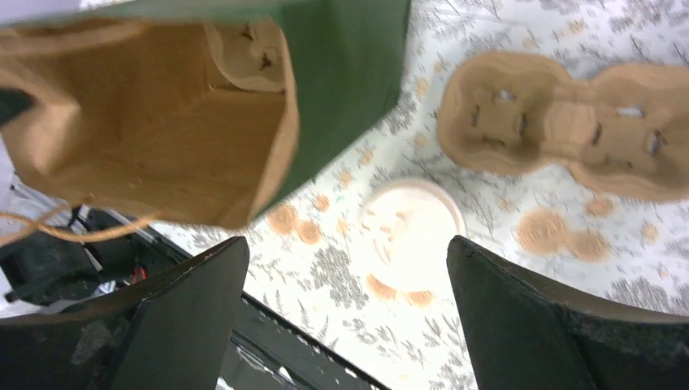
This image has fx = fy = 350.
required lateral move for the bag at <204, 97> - Left
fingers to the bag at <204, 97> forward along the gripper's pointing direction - 238 mm
